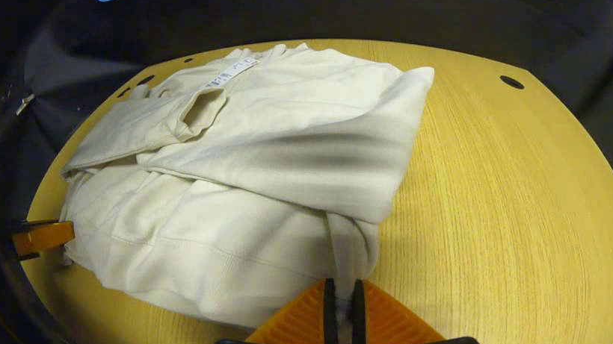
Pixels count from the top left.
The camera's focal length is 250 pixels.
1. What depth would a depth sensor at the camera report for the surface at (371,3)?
14.1 in
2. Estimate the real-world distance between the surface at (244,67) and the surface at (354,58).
7.6 in
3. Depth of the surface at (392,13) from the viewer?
14.5 in
